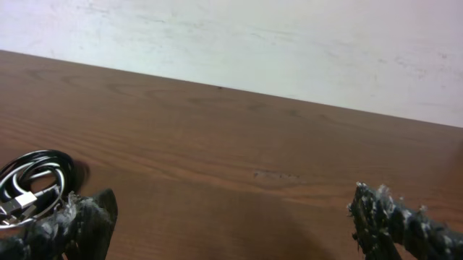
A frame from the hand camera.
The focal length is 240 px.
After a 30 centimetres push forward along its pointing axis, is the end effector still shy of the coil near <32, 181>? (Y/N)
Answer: N.
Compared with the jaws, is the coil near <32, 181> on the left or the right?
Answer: Left.
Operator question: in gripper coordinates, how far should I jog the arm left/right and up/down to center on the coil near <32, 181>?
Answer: 24.2 centimetres to the left / 10.6 centimetres down.
